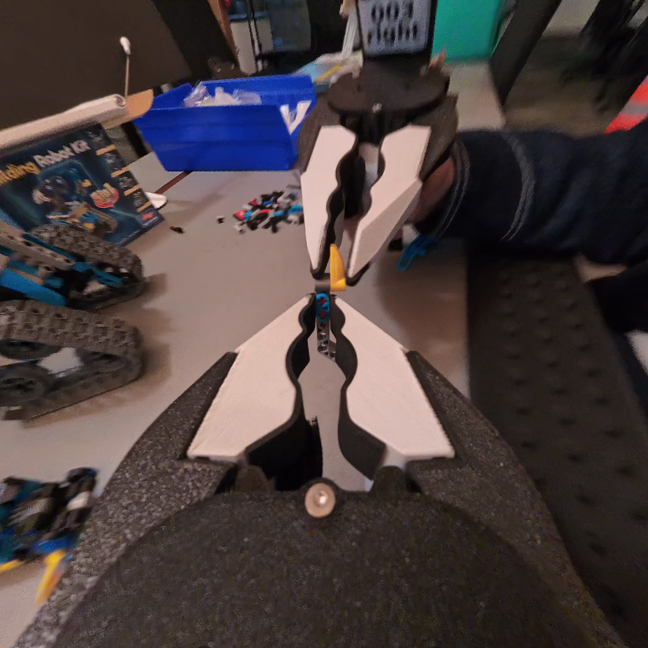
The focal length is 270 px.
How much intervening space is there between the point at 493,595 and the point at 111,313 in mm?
364

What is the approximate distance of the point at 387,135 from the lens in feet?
0.564

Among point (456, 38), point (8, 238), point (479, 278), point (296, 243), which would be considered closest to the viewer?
point (8, 238)

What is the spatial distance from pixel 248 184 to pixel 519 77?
4.816 metres

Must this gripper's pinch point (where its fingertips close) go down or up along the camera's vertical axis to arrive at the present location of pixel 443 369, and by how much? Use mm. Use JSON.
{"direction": "down", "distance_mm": 51}

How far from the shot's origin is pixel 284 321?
0.111 metres

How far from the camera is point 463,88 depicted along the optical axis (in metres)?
0.780

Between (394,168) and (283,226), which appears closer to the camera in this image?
(394,168)

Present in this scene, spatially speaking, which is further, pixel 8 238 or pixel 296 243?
pixel 296 243

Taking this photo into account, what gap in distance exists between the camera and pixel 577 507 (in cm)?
14.3

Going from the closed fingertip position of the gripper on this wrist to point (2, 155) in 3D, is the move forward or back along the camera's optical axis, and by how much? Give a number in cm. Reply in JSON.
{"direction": "forward", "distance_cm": 11.7}

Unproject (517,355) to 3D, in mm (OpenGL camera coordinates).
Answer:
(144, -24, -203)

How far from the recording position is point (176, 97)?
22.04 inches

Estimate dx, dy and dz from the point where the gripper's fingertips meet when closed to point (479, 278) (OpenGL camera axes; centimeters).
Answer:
(15.1, 2.9, -11.1)

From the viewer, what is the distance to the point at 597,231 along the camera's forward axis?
250 mm

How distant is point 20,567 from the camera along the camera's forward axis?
0.159 m

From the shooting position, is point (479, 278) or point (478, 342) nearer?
point (478, 342)

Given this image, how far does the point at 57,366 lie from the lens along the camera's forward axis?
0.254 metres

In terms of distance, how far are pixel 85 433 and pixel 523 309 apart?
366 mm

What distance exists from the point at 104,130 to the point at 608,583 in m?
0.582

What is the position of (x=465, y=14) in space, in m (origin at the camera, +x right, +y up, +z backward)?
(0.478, 1.048, -0.920)

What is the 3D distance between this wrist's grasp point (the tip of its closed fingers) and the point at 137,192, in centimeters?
39.1

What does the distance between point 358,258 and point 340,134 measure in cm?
8.8

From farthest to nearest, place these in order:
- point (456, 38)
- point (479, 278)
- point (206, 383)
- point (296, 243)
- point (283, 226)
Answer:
point (456, 38)
point (283, 226)
point (296, 243)
point (479, 278)
point (206, 383)

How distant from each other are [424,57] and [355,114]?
0.060m

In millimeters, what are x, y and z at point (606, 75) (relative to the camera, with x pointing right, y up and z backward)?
(3142, 2763, -3018)

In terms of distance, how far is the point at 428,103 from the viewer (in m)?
0.157
